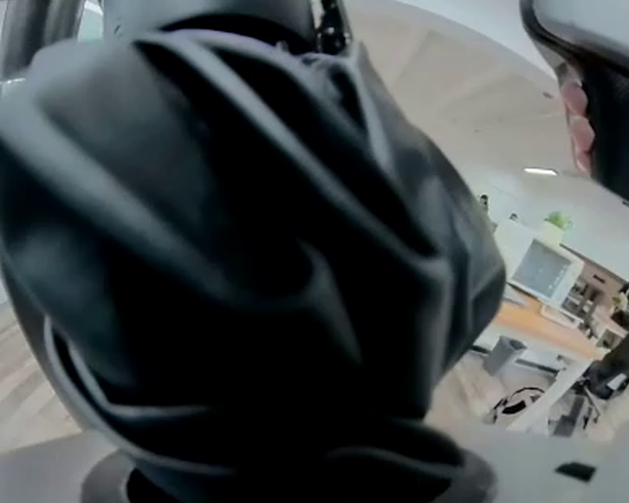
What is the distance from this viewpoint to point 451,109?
10.323 ft

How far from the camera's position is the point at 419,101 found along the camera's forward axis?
316.1cm

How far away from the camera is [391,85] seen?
305.2 centimetres

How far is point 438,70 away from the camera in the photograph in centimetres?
273.8

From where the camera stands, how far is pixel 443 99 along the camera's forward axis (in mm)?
3069

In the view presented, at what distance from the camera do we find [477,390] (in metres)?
1.37

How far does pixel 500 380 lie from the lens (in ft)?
5.03
